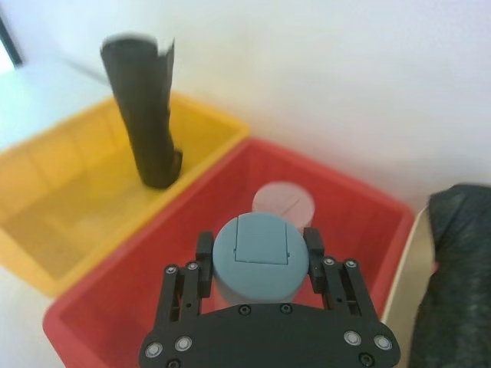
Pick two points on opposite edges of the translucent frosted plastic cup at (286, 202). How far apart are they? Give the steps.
Physical span ≈ 4.8 cm
Opposite edges: (257, 190), (313, 214)
Apparent span = √((313 - 257)² + (214 - 190)²) = 61 px
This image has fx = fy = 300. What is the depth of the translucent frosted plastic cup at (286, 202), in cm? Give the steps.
Depth = focal length × physical span / apparent span = 300 × 4.8 / 61 = 23.6 cm
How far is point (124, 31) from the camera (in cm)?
42.4
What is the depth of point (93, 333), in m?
0.222
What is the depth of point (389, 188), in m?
0.306
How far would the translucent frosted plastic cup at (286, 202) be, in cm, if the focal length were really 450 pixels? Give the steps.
Depth = focal length × physical span / apparent span = 450 × 4.8 / 61 = 35.4 cm
